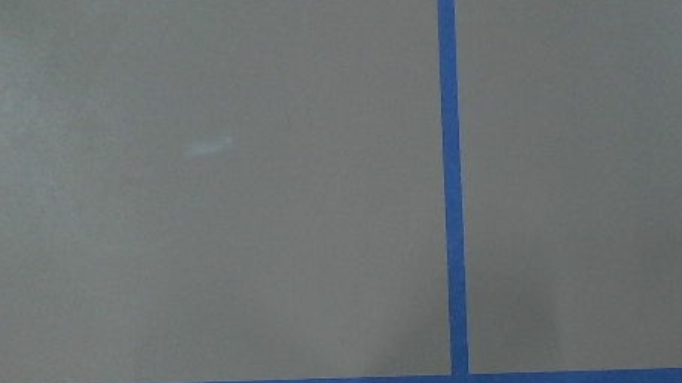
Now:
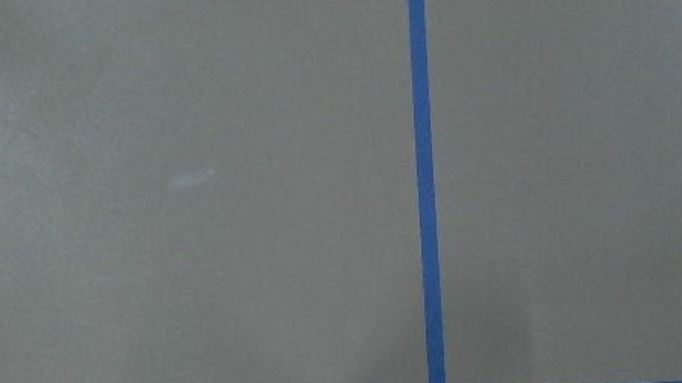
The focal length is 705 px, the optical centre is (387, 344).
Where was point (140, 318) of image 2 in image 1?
[154, 290]
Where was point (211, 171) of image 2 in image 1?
[230, 139]
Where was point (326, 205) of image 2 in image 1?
[349, 176]
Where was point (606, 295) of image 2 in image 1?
[637, 277]
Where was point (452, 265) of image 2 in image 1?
[478, 242]
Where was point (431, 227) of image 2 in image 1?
[457, 202]
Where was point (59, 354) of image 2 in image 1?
[70, 326]
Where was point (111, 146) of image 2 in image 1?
[126, 110]
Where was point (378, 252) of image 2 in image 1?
[401, 226]
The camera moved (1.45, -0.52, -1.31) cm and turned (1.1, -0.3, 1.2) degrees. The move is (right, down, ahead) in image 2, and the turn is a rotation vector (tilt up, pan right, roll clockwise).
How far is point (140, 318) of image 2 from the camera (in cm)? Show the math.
Same point in image 1: (154, 290)
Lens distortion: small
With the camera's turn undone = (154, 290) rotated by (-1.1, 0.3, -1.2) degrees = (157, 309)
Disparity in x = 157 − 140 = 17 px
Pixels from centre = 157 − 387 = -230 px
Depth = (focal length × move right − pixels from centre × move ahead) / disparity = (705 × 1.45 − (-230) × (-1.31)) / 17 = (1022.25 − 301.3) / 17 = 720.95 / 17 = 42.4 cm
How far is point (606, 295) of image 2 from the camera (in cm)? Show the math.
Same point in image 1: (637, 277)
Lens distortion: small
With the camera's turn undone = (637, 277) rotated by (-1.1, 0.3, -1.2) degrees = (639, 285)
Disparity in x = 639 − 606 = 33 px
Pixels from centre = 639 − 387 = 252 px
Depth = (focal length × move right − pixels from centre × move ahead) / disparity = (705 × 1.45 − 252 × (-1.31)) / 33 = (1022.25 − (-330.12)) / 33 = 1352.37 / 33 = 41.0 cm
